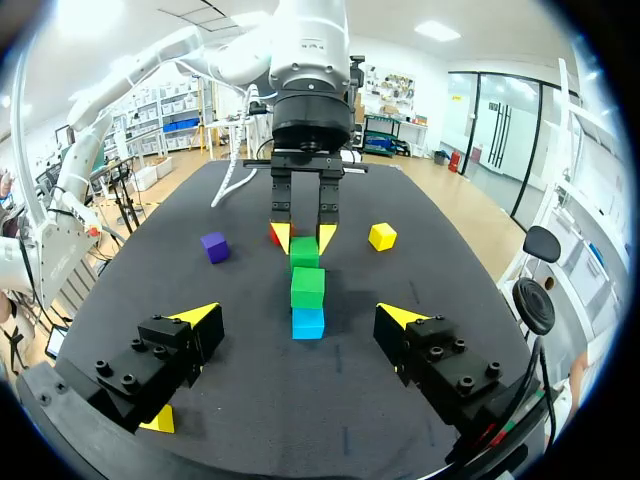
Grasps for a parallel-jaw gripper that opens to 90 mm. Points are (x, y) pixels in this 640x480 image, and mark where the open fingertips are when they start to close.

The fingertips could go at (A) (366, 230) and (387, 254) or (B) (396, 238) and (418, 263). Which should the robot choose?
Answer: A

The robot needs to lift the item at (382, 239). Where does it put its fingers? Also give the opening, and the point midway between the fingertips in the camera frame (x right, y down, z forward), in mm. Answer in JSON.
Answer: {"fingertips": [[362, 244], [397, 237]], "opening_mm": 72, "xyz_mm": [121, 13, 328]}

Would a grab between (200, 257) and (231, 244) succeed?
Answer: Yes

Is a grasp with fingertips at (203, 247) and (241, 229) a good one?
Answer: No

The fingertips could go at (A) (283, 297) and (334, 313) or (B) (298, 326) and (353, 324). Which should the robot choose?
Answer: A

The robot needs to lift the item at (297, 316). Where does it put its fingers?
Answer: [[280, 305], [332, 306]]

